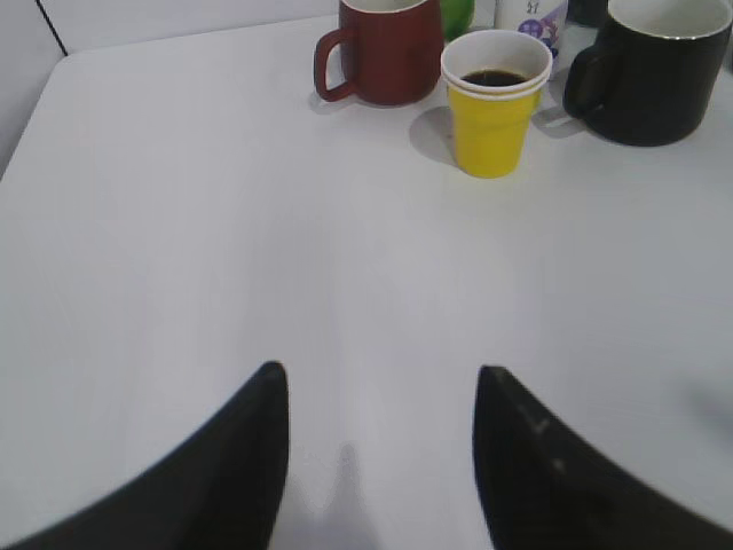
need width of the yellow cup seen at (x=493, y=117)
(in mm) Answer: 58 mm
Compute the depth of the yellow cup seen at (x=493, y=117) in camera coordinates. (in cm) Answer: 36.9 cm
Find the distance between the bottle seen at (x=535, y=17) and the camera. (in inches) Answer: 17.7 in
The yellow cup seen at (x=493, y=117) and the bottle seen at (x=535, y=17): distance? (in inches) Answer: 5.4 in
